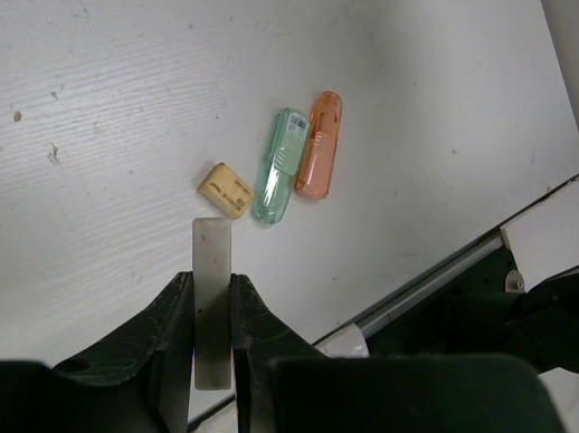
Prompt: If someone meant to list the thin pale strip and the orange capsule near (320, 160) from right to left but mistakenly went left to right, which would they name first, the thin pale strip or the orange capsule near (320, 160)?
Response: The thin pale strip

Prompt: Exchanging the orange capsule near (320, 160) with the thin pale strip, does the orange capsule near (320, 160) travel toward the image's left or right side?
Response: Left

Prompt: For which would a laser rangefinder at the camera measure a shorter light flight time: the green capsule near (278, 165) or the thin pale strip?
Response: The thin pale strip

